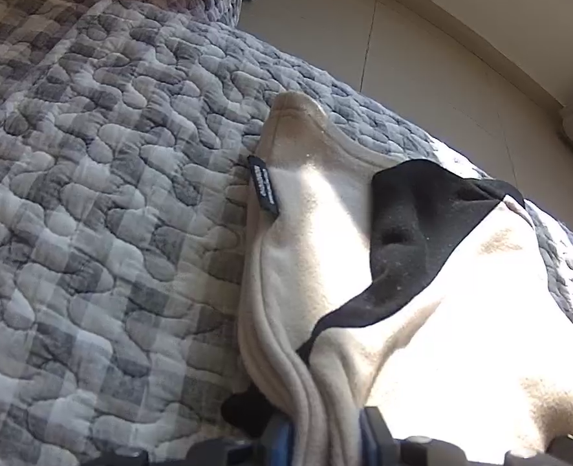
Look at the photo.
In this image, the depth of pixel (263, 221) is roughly 0.203 metres.
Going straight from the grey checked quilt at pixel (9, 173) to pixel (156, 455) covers 0.139 metres.
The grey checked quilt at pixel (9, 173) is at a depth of 0.193 metres.
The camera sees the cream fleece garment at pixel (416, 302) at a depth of 0.190 metres.
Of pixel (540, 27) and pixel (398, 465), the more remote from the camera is pixel (540, 27).
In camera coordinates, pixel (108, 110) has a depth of 0.239 metres.
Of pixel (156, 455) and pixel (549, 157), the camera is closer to pixel (156, 455).
